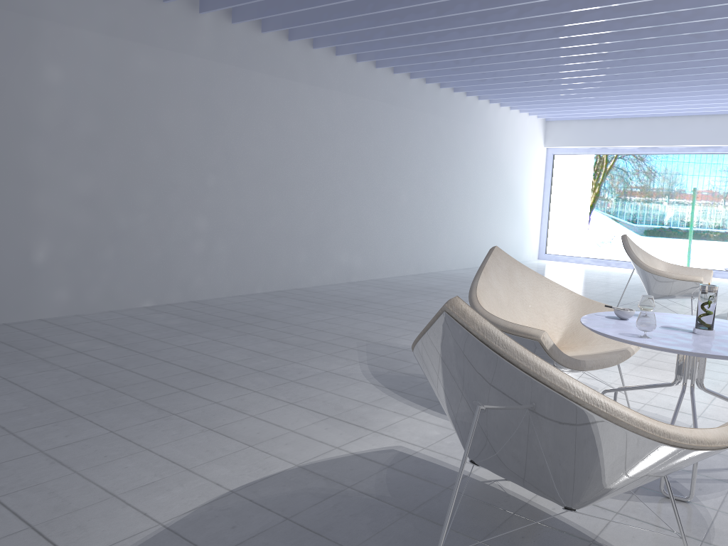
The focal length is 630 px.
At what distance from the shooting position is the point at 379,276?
25.4 feet

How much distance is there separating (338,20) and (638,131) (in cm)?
640

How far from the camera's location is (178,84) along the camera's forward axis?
523 centimetres

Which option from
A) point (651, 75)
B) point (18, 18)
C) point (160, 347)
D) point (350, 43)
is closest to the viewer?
point (160, 347)

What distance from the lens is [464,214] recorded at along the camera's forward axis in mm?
9196

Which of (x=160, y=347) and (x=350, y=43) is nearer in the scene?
(x=160, y=347)

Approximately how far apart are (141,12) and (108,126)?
948 millimetres

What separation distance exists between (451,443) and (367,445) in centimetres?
35

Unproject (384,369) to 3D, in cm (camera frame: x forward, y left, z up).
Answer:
(365, -12, -56)

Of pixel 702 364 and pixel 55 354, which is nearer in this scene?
pixel 702 364

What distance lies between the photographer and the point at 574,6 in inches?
187

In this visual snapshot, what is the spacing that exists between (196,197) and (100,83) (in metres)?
1.20

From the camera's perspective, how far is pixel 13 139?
428 centimetres

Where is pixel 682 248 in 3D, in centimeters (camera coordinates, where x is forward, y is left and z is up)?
(1147, -579, 45)

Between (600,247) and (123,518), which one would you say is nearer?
(123,518)

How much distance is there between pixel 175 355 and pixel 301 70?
364cm

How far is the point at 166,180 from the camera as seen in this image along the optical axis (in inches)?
207

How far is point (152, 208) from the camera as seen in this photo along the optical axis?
5175 millimetres

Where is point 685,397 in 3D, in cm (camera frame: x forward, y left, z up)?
(337, -172, -67)

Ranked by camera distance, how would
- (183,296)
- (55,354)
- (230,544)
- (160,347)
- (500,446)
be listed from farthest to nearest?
(183,296) → (160,347) → (55,354) → (230,544) → (500,446)

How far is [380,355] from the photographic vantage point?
3.98 meters

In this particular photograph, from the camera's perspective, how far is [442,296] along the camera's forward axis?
6504mm

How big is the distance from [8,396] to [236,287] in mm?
3129
